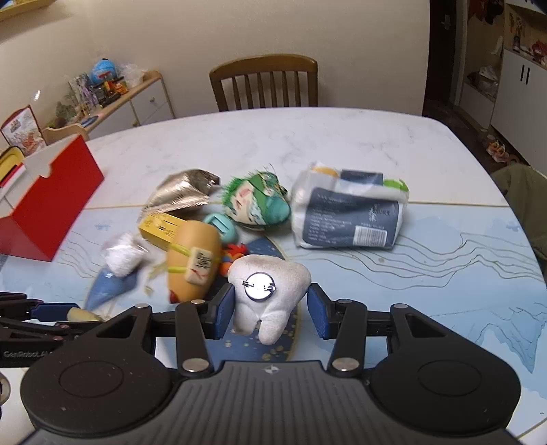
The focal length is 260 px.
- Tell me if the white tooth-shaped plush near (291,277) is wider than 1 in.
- Yep
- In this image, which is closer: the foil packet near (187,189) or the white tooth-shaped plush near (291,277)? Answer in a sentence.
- I'd say the white tooth-shaped plush.
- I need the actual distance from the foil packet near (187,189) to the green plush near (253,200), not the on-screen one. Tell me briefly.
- roughly 3.3 in
